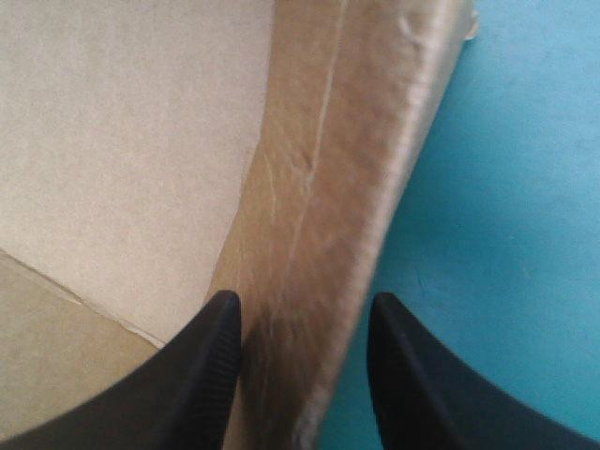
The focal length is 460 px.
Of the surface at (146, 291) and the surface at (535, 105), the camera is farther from the surface at (146, 291).
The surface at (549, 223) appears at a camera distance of 164 millimetres.
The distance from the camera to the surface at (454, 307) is 180 millimetres.
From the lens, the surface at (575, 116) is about 157 millimetres away.
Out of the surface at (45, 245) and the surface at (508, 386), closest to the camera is the surface at (508, 386).
